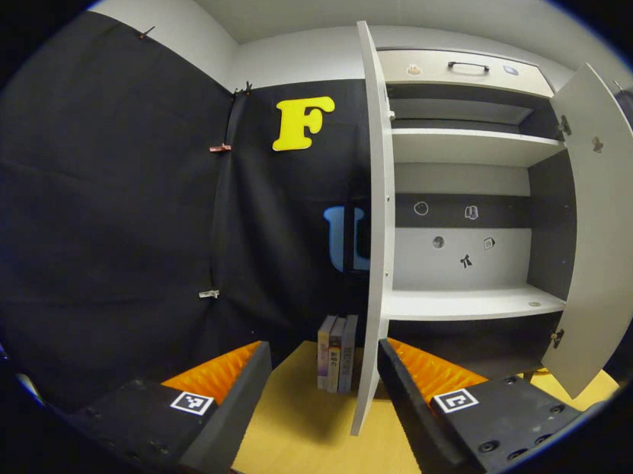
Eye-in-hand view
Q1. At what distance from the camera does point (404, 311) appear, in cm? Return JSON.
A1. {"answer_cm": 50}

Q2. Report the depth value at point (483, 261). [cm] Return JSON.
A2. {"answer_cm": 65}

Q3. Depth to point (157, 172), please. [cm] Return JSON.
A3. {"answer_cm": 70}

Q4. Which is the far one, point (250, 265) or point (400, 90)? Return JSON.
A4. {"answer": "point (250, 265)"}

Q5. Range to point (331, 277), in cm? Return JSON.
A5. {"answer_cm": 98}

